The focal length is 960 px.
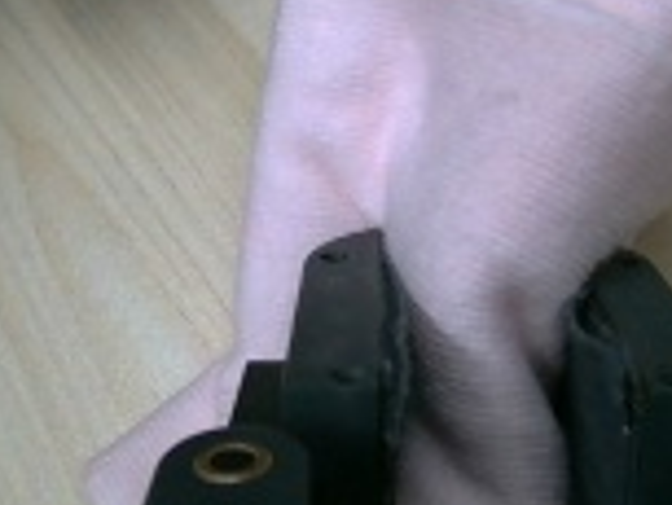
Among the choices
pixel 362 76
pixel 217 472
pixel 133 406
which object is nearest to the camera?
pixel 217 472

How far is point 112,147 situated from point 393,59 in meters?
0.072

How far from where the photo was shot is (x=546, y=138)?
0.080 m

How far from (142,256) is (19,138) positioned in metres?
0.035

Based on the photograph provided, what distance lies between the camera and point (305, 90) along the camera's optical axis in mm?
98

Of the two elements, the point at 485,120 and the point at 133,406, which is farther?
the point at 133,406

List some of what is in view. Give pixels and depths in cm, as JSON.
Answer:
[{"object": "bunched pink cloth", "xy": [494, 90], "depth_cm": 8.4}]

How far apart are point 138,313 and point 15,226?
0.030m

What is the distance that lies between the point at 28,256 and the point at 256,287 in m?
0.063

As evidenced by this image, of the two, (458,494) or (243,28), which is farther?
(243,28)

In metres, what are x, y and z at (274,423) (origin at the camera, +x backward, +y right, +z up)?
(-0.079, -0.005, -0.014)

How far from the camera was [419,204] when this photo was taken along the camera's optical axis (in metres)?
0.089

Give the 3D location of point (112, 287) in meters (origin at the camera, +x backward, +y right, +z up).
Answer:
(-0.144, -0.033, -0.005)

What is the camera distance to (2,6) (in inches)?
6.83

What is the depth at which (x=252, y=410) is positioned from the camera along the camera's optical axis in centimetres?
8.0

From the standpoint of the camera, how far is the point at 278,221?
0.101m

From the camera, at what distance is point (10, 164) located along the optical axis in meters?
0.160

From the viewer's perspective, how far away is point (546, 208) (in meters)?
0.081
